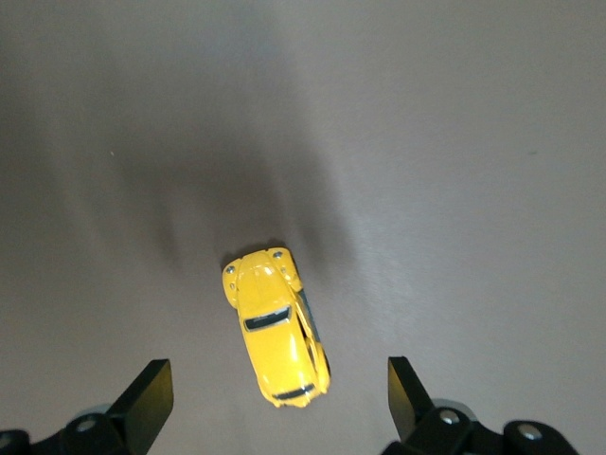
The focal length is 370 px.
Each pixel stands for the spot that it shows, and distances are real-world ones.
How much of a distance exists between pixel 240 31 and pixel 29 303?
229 millimetres

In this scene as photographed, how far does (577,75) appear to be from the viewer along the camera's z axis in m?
0.232

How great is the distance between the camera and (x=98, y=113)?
235 mm

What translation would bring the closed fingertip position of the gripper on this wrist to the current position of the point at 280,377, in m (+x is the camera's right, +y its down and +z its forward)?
(-0.003, 0.024, 0.042)

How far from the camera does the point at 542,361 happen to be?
25.1 cm

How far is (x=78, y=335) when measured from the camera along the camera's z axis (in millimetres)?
250

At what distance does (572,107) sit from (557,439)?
8.69 inches

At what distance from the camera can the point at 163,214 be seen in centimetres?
24.1

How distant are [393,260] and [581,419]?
17.7 cm

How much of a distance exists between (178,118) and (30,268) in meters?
0.143

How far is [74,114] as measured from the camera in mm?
235

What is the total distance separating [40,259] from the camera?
0.244 metres

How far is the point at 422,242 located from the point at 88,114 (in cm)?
23.3

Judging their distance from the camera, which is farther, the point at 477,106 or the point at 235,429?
the point at 235,429

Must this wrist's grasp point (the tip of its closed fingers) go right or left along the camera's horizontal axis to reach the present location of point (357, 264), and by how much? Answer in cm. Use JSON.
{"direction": "right", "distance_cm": 4.5}

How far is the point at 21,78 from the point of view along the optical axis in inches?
9.15

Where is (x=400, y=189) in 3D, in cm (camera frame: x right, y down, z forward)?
(6.2, -2.6, 23.9)

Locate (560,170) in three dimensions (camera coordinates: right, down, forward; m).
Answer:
(0.167, -0.038, 0.238)

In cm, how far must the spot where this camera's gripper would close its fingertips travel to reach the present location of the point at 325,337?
9.0

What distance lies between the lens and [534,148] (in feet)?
0.775

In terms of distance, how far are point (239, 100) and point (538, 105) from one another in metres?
0.192

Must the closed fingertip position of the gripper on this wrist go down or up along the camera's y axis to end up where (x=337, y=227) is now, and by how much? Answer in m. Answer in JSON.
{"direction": "up", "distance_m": 0.061}

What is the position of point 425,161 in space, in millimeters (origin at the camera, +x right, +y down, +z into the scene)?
(78, -44, 237)

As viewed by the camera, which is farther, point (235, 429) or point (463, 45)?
point (235, 429)
